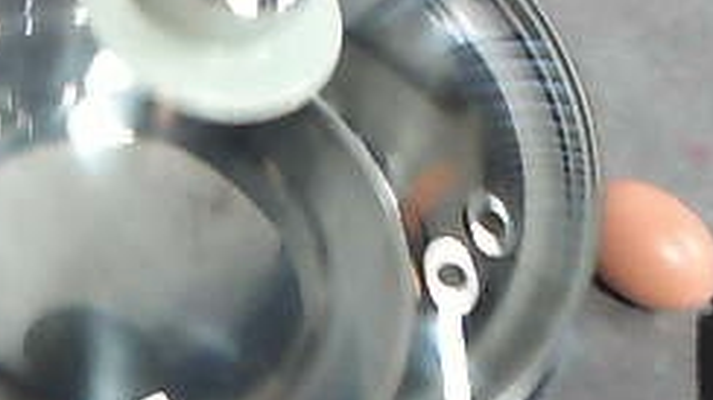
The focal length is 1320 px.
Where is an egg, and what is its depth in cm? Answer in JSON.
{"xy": [658, 255], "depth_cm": 51.1}
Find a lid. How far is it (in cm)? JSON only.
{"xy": [165, 147], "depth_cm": 49.3}
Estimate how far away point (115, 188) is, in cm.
47.8
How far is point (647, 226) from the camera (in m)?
0.515
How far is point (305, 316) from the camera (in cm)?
45.3
